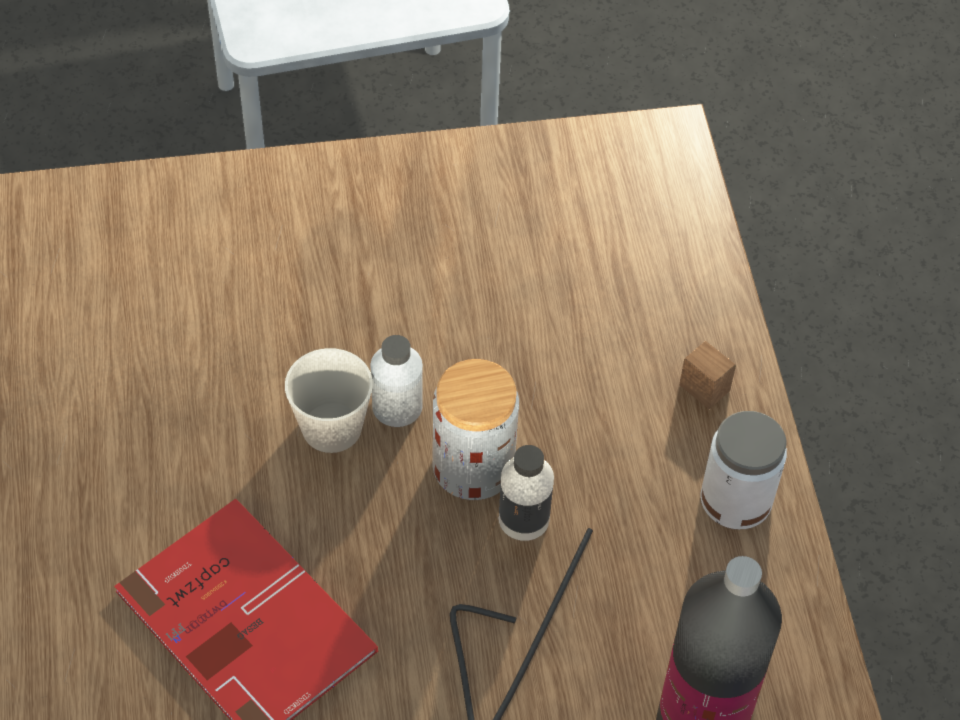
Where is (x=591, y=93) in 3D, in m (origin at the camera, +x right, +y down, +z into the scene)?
(0.200, -0.478, 3.458)

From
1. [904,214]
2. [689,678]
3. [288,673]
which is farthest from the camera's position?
[904,214]

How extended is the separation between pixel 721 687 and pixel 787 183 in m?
1.767

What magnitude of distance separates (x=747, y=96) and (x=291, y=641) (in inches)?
72.70

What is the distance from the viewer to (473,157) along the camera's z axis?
2294mm

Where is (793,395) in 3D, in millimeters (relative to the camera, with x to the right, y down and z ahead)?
(503, 57, 3096)

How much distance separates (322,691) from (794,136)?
182.5 centimetres

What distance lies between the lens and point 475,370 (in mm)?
1942

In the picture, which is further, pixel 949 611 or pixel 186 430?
pixel 949 611

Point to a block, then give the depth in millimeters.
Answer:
(707,374), 2060 millimeters

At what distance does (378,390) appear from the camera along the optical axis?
2.030m

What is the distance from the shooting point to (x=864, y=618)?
2.871 metres

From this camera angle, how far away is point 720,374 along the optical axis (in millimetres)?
2060

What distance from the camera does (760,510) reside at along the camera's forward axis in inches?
78.08

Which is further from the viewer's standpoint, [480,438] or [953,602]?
[953,602]

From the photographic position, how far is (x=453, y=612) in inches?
76.49

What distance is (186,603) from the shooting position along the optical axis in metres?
1.935

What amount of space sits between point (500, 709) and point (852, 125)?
6.027 ft
